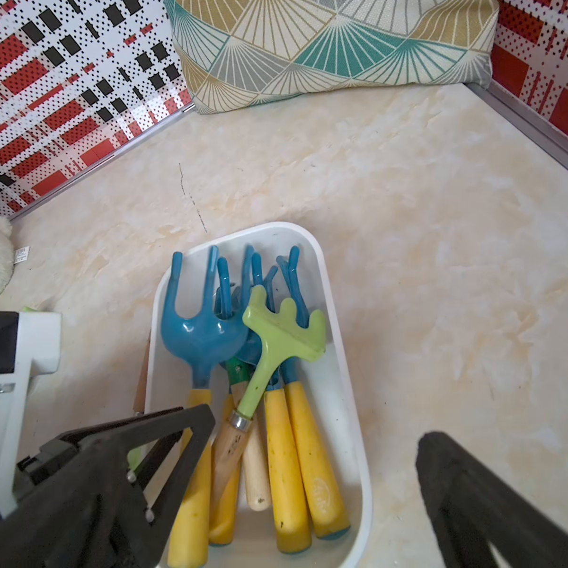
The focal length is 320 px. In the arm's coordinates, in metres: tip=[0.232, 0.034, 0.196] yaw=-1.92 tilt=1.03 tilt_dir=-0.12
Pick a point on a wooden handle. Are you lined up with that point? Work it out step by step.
Wooden handle: pixel (322, 488)
Where the gripper would land, going straight down: (350, 471)
Offset right in the picture ~ -0.018 m
Offset up in the picture ~ -0.011 m
Picture right, in the arm's axes = (cos(yaw), sin(yaw)) = (cos(-1.92), sin(-1.92)) = (-0.342, -0.940)
Picture up, in the arm's axes = (-sin(yaw), cos(yaw)) = (0.940, -0.342)
Move = offset right * picture right + offset up * picture up = -0.018 * (-0.342, -0.940) + (-0.011) * (0.940, -0.342) = (-0.004, 0.021) m
Target = tip + move = (0.232, 0.034) + (-0.004, 0.021) = (0.228, 0.055) m
Distance to move = sqrt((-0.004)**2 + 0.021**2) = 0.021 m
Lined up (within 0.02 m)? 0.021 >= 0.02, so no
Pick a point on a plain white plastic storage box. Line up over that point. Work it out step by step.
Plain white plastic storage box: pixel (271, 243)
Where the gripper would land, going straight down: (350, 471)
Offset right in the picture ~ -0.047 m
Offset up in the picture ~ 0.176 m
Picture right, in the arm's axes = (cos(yaw), sin(yaw)) = (cos(-1.92), sin(-1.92)) = (-0.342, -0.940)
Picture up, in the arm's axes = (-sin(yaw), cos(yaw)) = (0.940, -0.342)
Move = offset right * picture right + offset up * picture up = -0.047 * (-0.342, -0.940) + 0.176 * (0.940, -0.342) = (0.182, -0.016) m
Target = tip + move = (0.232, 0.034) + (0.182, -0.016) = (0.414, 0.018) m
Distance to move = sqrt(0.182**2 + (-0.016)**2) = 0.183 m
Lined up before moving (within 0.02 m)? 0.183 >= 0.02, so no
